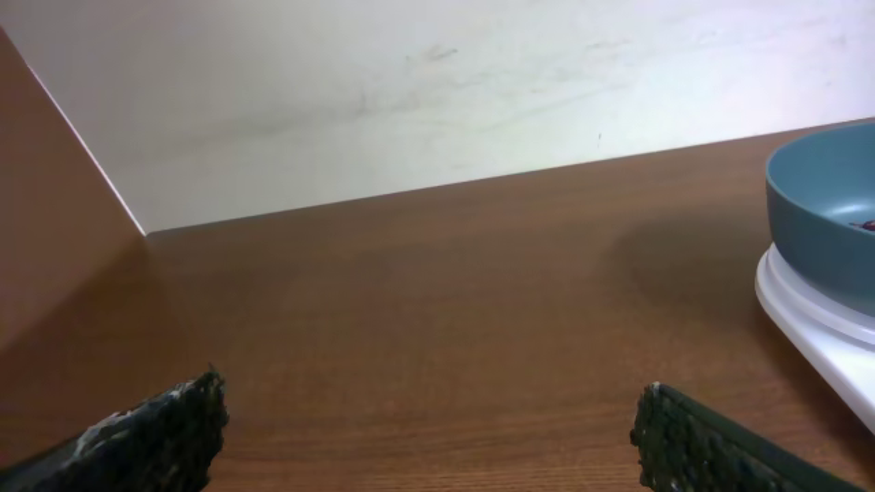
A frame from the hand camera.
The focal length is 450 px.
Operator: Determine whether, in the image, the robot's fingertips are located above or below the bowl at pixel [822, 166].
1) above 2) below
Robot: 2
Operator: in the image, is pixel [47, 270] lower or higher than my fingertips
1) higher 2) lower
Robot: 1
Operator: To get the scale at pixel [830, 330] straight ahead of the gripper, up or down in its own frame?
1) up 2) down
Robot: 2
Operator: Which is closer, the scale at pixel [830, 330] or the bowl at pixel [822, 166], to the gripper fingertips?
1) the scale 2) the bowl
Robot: 1
